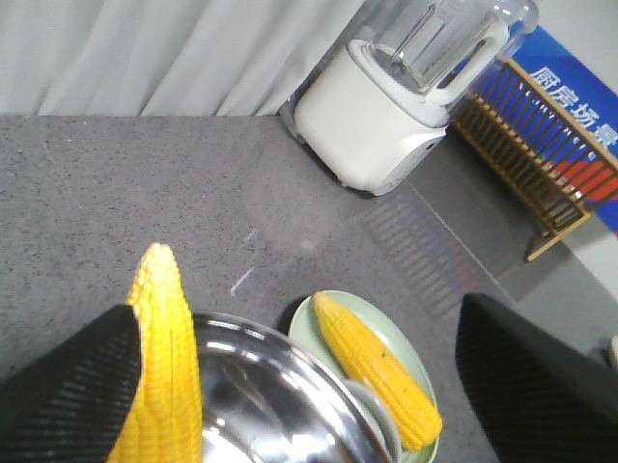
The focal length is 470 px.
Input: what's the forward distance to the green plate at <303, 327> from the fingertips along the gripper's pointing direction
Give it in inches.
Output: 12.4 in
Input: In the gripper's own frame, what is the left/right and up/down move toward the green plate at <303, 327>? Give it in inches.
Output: right: 0.4 in; down: 8.9 in
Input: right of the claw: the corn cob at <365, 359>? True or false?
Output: true
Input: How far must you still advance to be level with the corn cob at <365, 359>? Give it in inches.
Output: 11.2 in
